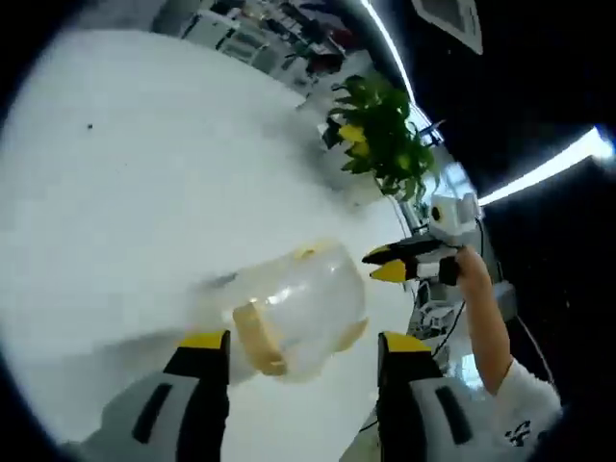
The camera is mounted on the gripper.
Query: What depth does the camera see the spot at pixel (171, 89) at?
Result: Around 22.5 centimeters.
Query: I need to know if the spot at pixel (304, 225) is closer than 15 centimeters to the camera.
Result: No
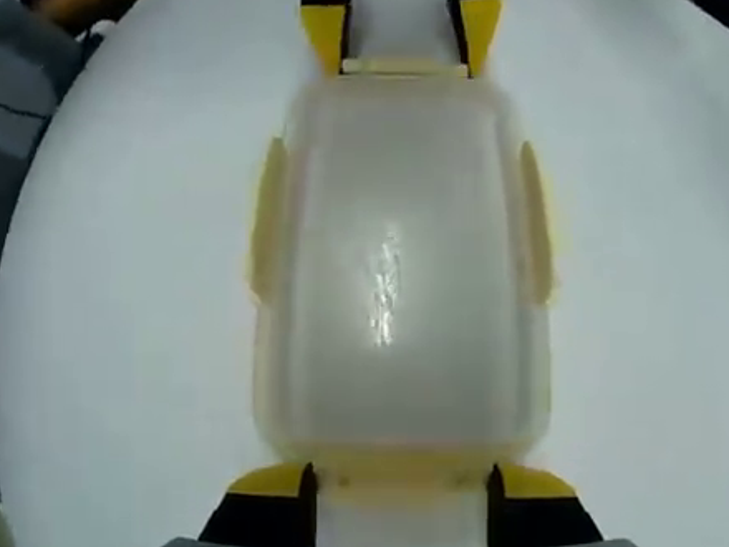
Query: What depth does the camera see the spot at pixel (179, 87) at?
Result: Around 18.2 centimeters.
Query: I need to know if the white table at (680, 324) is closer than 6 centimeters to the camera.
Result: No
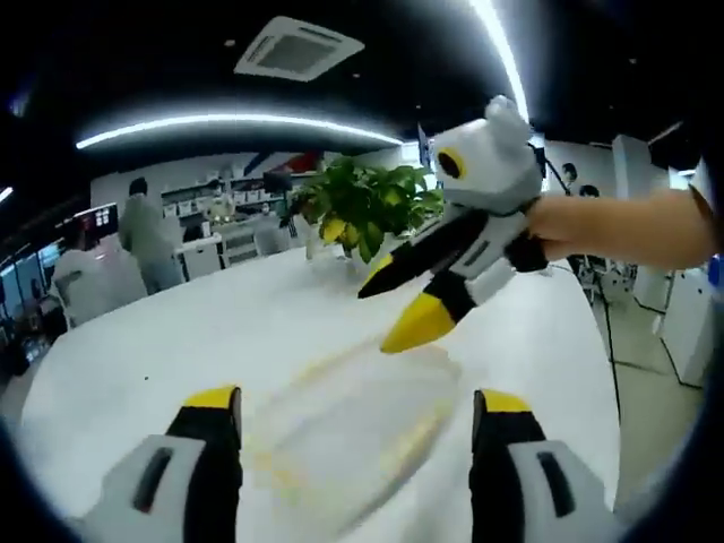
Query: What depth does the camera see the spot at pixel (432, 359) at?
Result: Around 30.1 centimeters.
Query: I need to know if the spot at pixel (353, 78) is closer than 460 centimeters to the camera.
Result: Yes
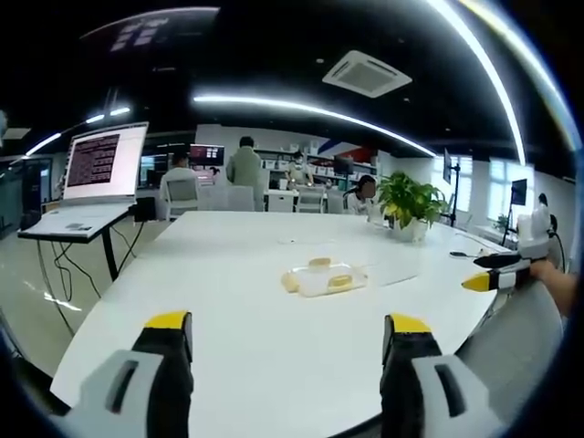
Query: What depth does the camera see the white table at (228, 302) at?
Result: Around 31.9 centimeters.
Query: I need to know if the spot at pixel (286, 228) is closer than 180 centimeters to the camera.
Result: Yes
